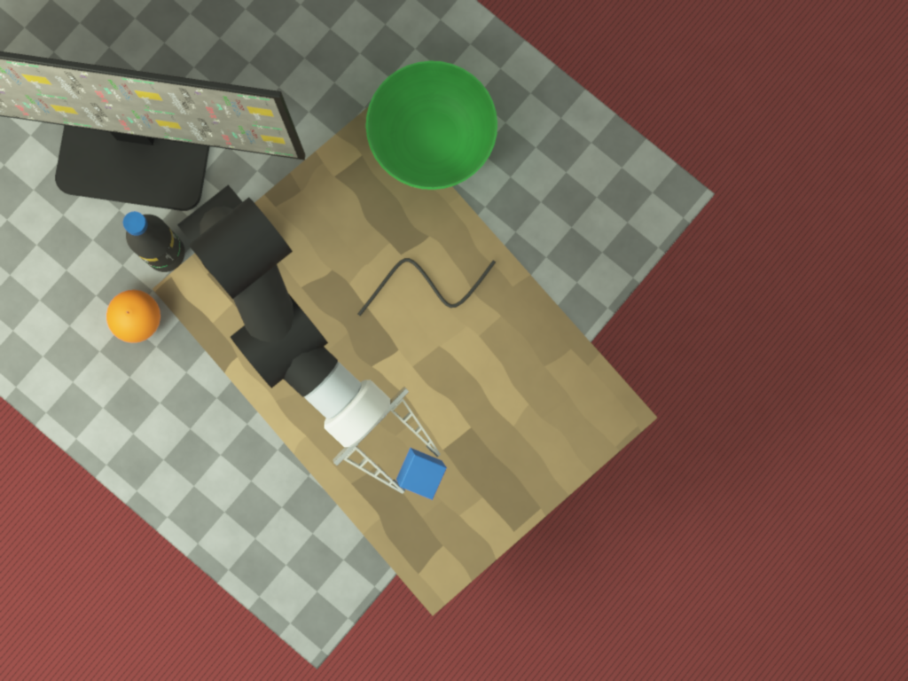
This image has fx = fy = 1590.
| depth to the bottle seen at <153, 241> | 2.2 meters. |
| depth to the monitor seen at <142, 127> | 2.2 meters. |
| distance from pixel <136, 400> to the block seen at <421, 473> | 0.6 meters. |
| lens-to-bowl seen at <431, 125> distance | 2.4 meters. |
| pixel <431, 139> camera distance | 2.4 meters. |
